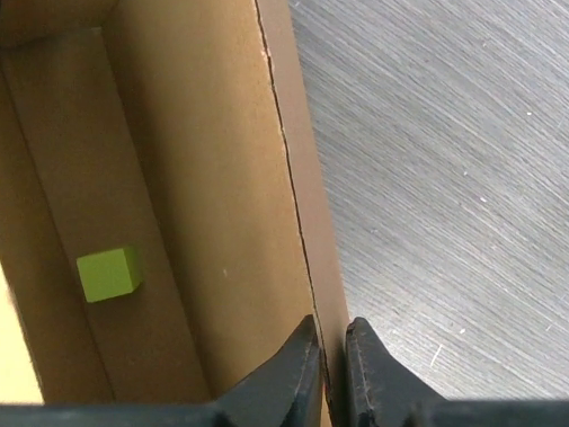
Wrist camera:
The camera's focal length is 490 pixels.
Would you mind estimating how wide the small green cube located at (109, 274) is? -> 32 millimeters
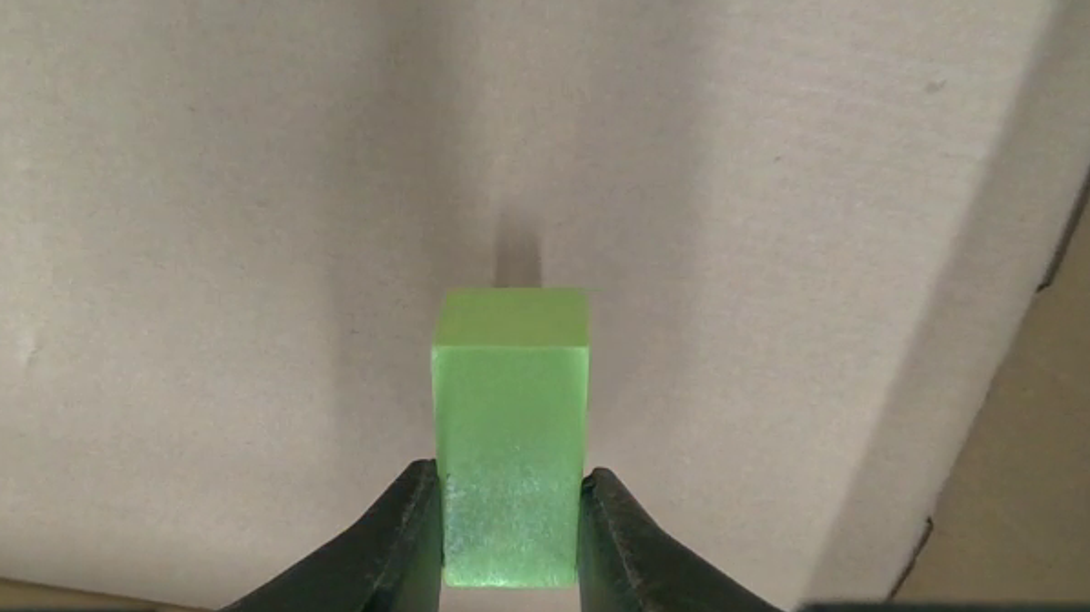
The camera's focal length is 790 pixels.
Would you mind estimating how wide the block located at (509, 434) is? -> 25 millimeters
